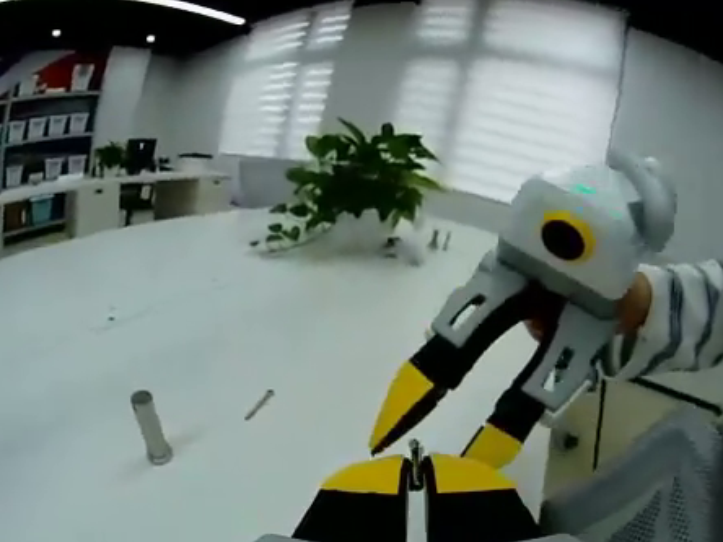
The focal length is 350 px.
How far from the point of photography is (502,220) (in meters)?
2.270

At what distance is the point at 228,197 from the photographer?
3.181 m

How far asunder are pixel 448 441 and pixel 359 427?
0.092m

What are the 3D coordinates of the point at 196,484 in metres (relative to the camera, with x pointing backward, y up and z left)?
(-0.218, -0.165, 0.142)

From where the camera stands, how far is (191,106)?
13.910 ft

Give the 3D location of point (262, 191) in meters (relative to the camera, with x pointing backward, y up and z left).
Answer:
(-1.442, 0.350, 0.433)

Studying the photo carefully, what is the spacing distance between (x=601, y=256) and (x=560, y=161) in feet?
7.684

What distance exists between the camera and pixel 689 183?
56.42 inches

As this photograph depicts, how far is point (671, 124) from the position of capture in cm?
143.9

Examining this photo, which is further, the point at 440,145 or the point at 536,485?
the point at 440,145

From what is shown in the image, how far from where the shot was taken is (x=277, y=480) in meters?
0.240

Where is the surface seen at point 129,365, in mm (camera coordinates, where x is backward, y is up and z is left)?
(-338, -102, 286)

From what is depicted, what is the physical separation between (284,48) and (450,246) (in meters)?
3.311

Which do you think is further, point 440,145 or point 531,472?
point 440,145

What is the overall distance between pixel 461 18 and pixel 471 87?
675 mm

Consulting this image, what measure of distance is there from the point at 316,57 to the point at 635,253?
3589 mm

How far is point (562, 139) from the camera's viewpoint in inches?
76.54

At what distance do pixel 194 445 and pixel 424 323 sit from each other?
1.367 ft

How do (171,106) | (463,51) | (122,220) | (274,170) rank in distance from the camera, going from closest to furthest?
(274,170)
(463,51)
(122,220)
(171,106)

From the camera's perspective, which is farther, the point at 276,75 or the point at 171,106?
the point at 171,106

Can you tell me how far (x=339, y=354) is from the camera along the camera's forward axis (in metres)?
0.448

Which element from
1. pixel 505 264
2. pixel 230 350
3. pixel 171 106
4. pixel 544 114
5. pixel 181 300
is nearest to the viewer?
pixel 505 264

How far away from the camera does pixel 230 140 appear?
3.777 meters
